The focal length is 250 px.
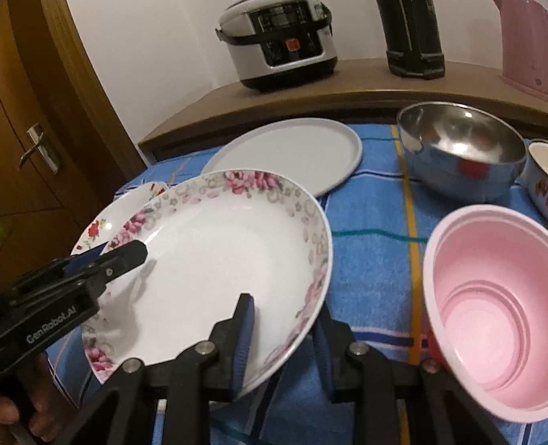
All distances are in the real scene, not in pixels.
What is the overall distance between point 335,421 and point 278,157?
279mm

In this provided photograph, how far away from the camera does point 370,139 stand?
27.8 cm

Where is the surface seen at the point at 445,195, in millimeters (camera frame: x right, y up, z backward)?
(142, 25, -168)

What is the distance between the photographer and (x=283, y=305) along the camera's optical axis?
12.6 cm

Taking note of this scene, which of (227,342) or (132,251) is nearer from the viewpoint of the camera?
(227,342)

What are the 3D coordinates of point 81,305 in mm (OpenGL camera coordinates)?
(-95, -39, -88)

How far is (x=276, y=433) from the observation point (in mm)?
96

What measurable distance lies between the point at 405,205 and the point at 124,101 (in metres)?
0.595

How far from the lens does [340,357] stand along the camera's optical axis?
72mm

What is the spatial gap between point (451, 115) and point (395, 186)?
0.362 feet

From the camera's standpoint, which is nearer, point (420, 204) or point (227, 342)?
point (227, 342)

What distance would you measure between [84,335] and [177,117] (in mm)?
578

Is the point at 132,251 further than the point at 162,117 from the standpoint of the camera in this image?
No

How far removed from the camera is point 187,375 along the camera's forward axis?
0.061 m

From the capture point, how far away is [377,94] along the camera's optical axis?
299 millimetres

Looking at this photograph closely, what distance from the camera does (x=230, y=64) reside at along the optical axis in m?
0.689

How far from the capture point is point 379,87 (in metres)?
0.304

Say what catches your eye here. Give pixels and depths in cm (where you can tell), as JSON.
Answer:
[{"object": "flat grey plate", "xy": [289, 154], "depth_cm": 30.0}, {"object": "steel bowl", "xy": [462, 149], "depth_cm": 19.1}, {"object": "pink bowl", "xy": [507, 323]}]
